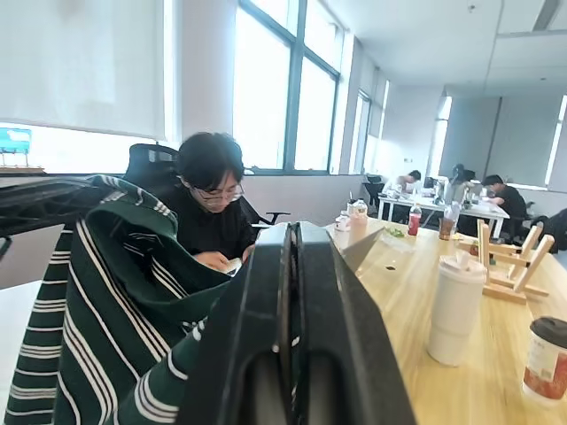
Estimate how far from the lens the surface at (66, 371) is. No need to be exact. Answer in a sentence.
It's about 0.16 m away.
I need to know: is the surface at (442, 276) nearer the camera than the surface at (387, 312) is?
yep
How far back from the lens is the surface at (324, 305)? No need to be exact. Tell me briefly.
0.06 m.
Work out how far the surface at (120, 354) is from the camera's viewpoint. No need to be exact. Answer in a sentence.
The camera is 0.17 m from the surface at (120, 354).
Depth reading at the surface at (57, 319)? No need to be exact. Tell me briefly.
Depth: 0.19 m.
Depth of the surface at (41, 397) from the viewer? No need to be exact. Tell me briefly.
Close to 0.19 m.
